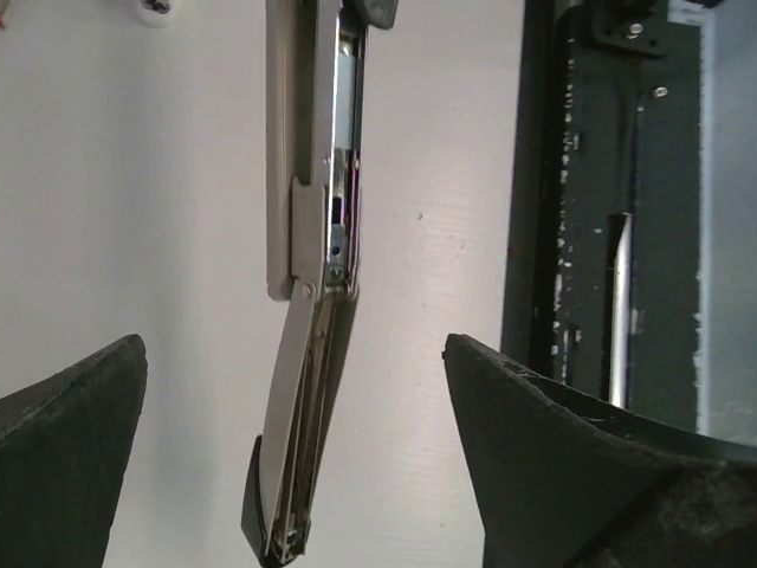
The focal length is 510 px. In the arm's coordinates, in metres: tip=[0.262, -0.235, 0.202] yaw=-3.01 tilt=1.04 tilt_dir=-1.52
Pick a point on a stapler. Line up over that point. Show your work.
Stapler: pixel (318, 237)
Spot straight below the gripper: (276, 352)
Offset right in the image ≈ 0.014 m
Offset up in the image ≈ 0.043 m
Image right, in the arm's axes = (cos(yaw), sin(yaw)) = (cos(-3.01), sin(-3.01)) = (-0.991, -0.131)
Image up, in the arm's axes = (-sin(yaw), cos(yaw)) = (0.131, -0.991)
Move = offset right * image right + offset up * image up = 0.014 * (-0.991, -0.131) + 0.043 * (0.131, -0.991) = (-0.008, -0.044) m
Target = tip + move = (0.262, -0.235) + (-0.008, -0.044) = (0.254, -0.279) m
Length of the move = sqrt((-0.008)^2 + (-0.044)^2) = 0.045 m
Already lined up (within 0.02 m)? 0.045 >= 0.02, so no
